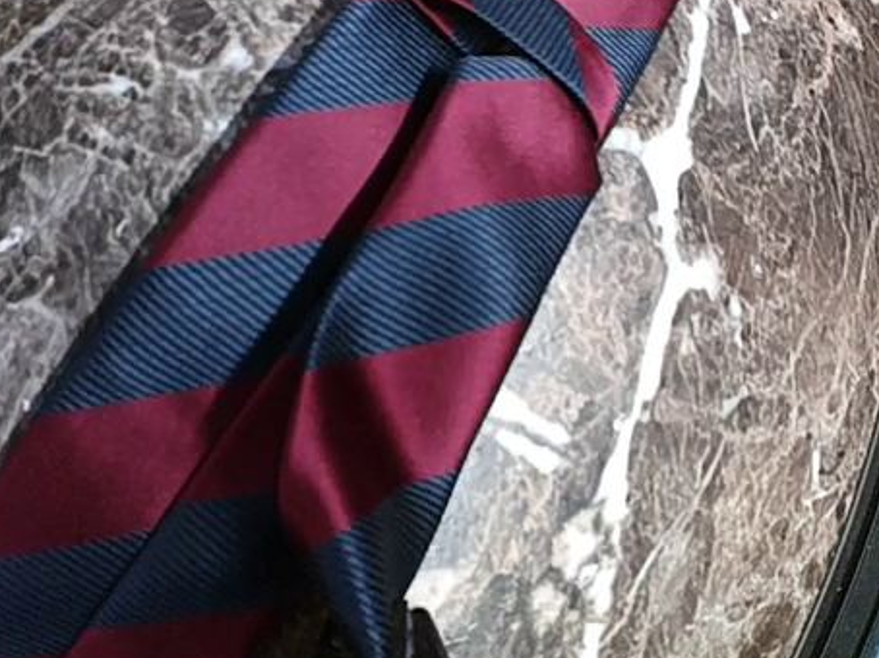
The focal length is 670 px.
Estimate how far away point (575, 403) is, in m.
0.12
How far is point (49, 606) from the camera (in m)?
0.09
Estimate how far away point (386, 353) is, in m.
0.10
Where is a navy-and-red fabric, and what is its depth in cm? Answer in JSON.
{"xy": [262, 422], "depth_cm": 10.0}
